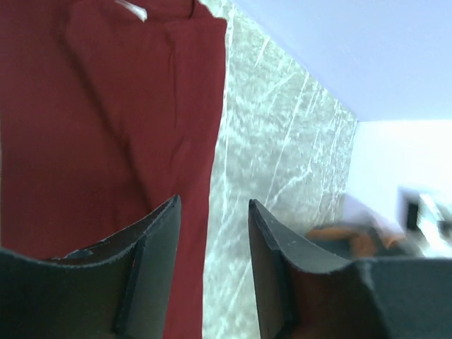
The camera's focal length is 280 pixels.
Operator: I want to know the distance between the gripper fingertips and the maroon cloth at 111,97. Give it in cm. Number only.
Robot: 19.9
